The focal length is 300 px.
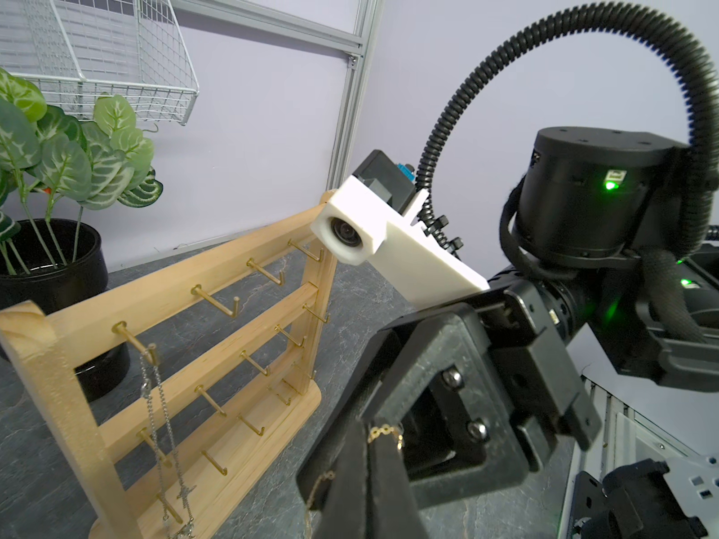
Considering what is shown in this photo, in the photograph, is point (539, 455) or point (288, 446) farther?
point (288, 446)

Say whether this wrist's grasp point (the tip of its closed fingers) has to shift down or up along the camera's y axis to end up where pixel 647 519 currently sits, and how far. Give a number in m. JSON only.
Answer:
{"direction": "down", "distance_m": 0.165}

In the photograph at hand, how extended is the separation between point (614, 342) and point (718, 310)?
0.042 m

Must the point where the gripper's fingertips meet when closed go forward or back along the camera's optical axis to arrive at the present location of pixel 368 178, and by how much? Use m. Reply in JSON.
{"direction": "forward", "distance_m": 0.053}

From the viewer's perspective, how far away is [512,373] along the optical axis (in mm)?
118

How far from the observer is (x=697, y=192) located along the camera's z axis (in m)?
0.123

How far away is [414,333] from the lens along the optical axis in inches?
4.94

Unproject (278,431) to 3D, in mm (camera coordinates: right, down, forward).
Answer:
(-100, 187, 376)

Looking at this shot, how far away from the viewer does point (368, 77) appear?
0.739 metres

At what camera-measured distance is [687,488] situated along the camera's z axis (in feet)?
0.878

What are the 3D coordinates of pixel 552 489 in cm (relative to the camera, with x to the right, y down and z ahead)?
(26.8, 28.5, 42.0)

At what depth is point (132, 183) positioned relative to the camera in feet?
1.054

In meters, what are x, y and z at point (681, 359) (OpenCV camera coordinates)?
(0.149, 0.039, 0.139)

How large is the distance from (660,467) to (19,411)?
26.12 inches

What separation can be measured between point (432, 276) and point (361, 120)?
735 mm

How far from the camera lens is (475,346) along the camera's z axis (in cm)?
11.6

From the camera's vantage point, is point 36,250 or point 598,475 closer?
point 36,250

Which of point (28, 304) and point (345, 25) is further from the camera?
point (345, 25)

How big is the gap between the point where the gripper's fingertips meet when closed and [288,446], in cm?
33.3

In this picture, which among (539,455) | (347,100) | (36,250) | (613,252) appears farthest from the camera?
(347,100)

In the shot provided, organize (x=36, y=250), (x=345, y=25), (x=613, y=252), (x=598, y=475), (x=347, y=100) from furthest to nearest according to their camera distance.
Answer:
(x=347, y=100) → (x=345, y=25) → (x=598, y=475) → (x=36, y=250) → (x=613, y=252)

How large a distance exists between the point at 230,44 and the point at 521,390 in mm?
634

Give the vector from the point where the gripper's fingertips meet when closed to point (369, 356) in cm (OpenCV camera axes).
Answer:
(0.4, -1.1, 4.6)

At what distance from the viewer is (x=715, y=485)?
0.256m

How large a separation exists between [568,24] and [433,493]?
6.97 inches

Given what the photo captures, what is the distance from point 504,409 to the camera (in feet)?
0.379
